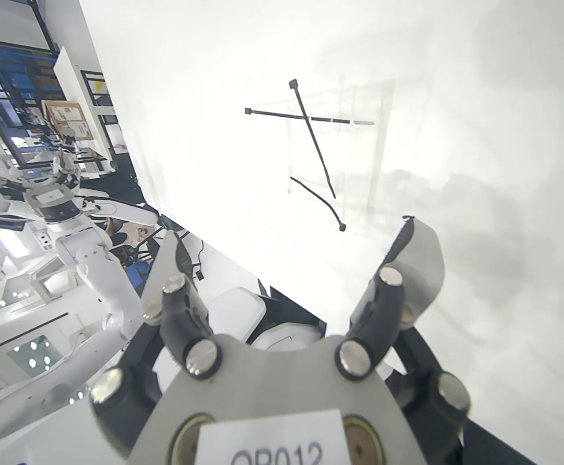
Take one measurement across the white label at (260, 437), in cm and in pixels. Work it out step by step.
Actual size ~ 3.3 cm
Edge pixels: (198, 437), (344, 437)
Size in the image = 344 - 198 = 146 px
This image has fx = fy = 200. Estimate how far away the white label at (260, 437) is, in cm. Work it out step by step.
Distance = focal length * actual size / size in the image = 200 * 3.3 / 146 = 4.5 cm
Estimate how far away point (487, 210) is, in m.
0.122
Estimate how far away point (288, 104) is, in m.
0.187
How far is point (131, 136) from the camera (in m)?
0.546
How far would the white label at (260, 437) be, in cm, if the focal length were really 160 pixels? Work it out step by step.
Distance = focal length * actual size / size in the image = 160 * 3.3 / 146 = 3.6 cm
